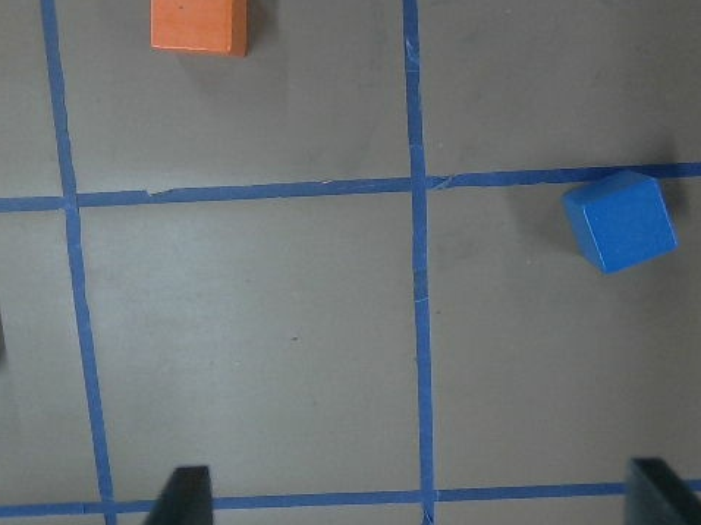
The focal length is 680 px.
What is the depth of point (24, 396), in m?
0.506
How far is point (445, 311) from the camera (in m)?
0.490
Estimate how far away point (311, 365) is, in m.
0.499
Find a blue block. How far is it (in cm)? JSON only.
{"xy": [619, 217], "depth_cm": 42.4}
